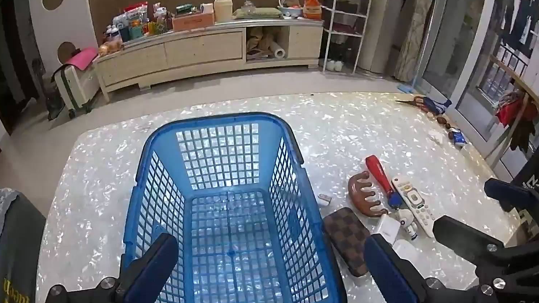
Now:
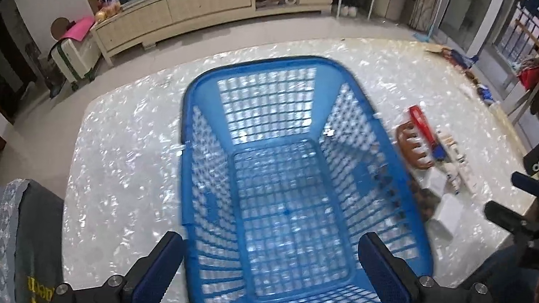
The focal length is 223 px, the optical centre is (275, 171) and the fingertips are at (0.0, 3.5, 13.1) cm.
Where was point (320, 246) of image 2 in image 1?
[260, 286]
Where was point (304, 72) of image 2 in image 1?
[248, 127]
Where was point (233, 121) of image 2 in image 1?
[190, 169]
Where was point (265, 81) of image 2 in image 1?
[216, 134]
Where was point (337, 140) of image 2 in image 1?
[279, 189]
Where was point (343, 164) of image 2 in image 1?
[282, 211]
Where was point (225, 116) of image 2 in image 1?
[183, 164]
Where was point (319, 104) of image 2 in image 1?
[265, 157]
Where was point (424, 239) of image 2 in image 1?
[333, 278]
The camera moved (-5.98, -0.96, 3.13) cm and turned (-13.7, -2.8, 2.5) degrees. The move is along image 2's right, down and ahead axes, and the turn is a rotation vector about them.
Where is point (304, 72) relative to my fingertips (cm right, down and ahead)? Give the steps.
Same point in image 1: (248, 127)
Lens distortion: small
Without the rotation = (248, 127) rotated by (13.7, 2.8, -2.5) degrees = (254, 69)
Parallax in x = 254 - 304 = -50 px
Pixels from centre = 254 - 275 = -21 px
Depth = (focal length * move right - pixels from centre * move ahead) / parallax = (223 * (-5.98) - (-21) * 3.13) / (-50) = (-1333.54 - (-65.73)) / (-50) = -1267.81 / (-50) = 25.4 cm
Right of the camera ≈ 3.5 cm
Down from the camera ≈ -12.4 cm
From the fingertips = (right, down, depth) - fingertips = (3.5, -12.4, 25.4) - (0.0, 3.5, 13.1) = (3.5, -15.9, 12.3) cm
Is that point where the fingertips would close? no
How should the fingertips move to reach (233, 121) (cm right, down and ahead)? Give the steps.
Same point in image 1: (190, 169)
Lens distortion: too large to triangulate
Depth ≈ 28.6 cm
Right of the camera ≈ -5.5 cm
Down from the camera ≈ -6.6 cm
From the fingertips = (right, down, depth) - fingertips = (-5.5, -6.6, 28.6) - (0.0, 3.5, 13.1) = (-5.5, -10.1, 15.5) cm
Is that point where the fingertips would close? no
